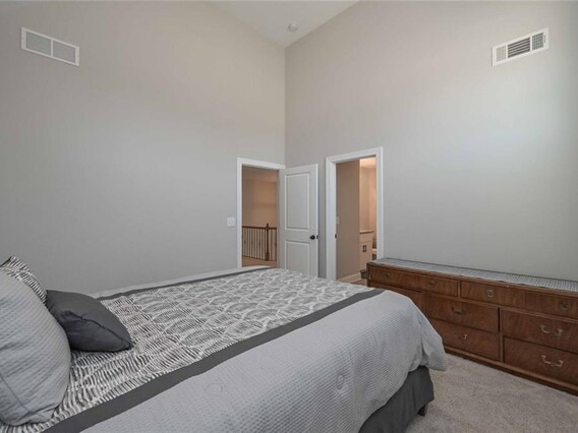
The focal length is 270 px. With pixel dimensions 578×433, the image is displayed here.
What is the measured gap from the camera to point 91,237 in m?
2.71

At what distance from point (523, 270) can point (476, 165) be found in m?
1.07

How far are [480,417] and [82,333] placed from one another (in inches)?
88.9

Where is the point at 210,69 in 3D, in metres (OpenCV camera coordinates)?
(-1.05, -1.97, 3.62)

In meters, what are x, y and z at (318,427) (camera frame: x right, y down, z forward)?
(0.10, 0.76, 0.96)

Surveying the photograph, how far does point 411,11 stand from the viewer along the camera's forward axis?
310 cm

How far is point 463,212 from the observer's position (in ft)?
9.03

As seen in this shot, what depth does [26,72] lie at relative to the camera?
7.87 ft

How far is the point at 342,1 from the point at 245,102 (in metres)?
1.83

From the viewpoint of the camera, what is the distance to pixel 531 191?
2.37 metres

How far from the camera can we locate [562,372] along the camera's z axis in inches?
75.4

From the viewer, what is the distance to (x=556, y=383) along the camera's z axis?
1.92 metres

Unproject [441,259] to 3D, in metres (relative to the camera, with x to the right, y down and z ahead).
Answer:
(1.65, 0.47, 2.91)

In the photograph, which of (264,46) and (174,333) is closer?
(174,333)

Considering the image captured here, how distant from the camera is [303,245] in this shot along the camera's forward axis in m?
4.11

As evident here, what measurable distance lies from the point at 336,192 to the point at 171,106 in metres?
2.61

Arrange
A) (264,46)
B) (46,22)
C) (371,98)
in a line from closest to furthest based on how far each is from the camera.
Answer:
(46,22) < (371,98) < (264,46)

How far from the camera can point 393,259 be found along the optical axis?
10.6 ft

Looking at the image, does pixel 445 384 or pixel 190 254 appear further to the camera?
pixel 190 254

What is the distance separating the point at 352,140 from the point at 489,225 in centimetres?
191

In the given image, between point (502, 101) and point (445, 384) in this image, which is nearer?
point (445, 384)

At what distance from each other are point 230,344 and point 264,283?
98 centimetres

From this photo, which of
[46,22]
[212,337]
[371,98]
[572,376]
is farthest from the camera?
[371,98]
